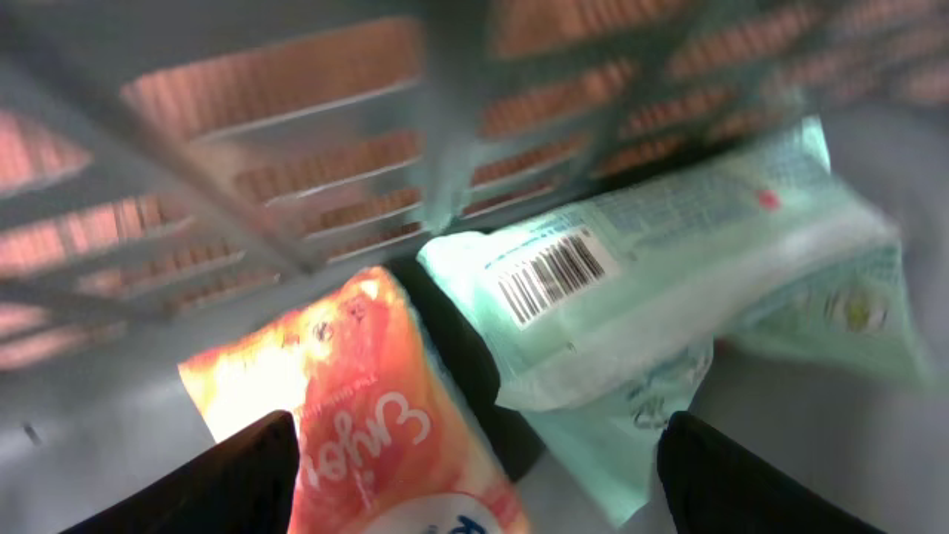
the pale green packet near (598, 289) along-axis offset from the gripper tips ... 1.1 inches.
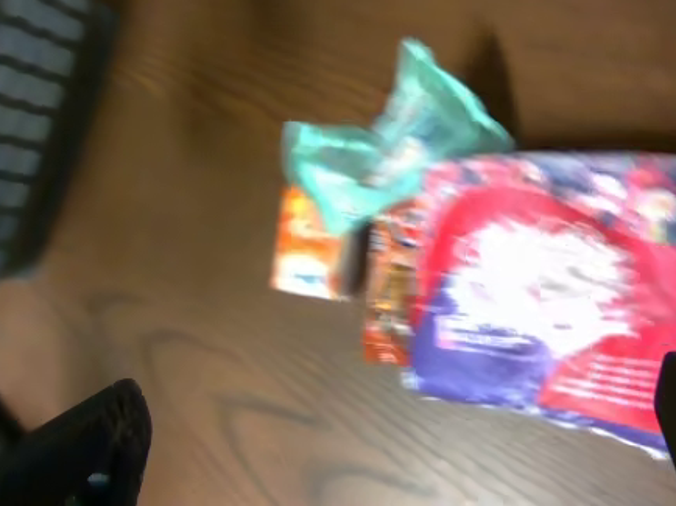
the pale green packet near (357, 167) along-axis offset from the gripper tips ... 8.1 inches.
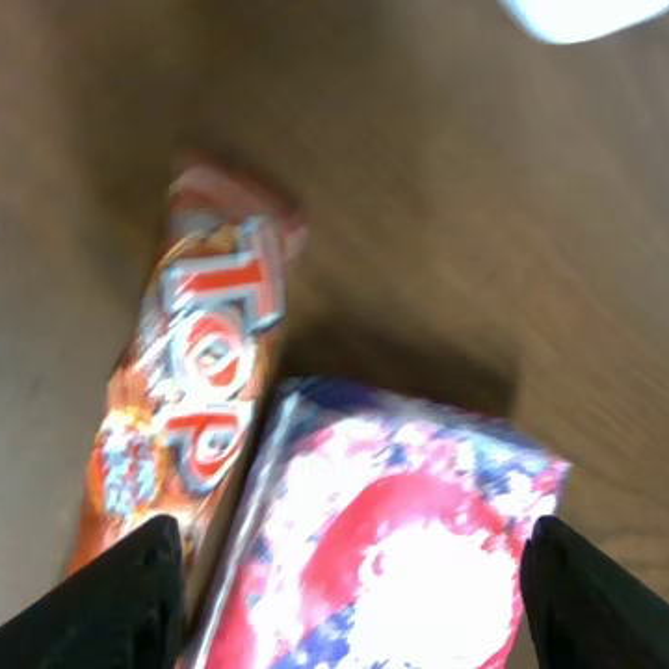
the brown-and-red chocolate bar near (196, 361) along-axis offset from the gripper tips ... 3.6 inches.
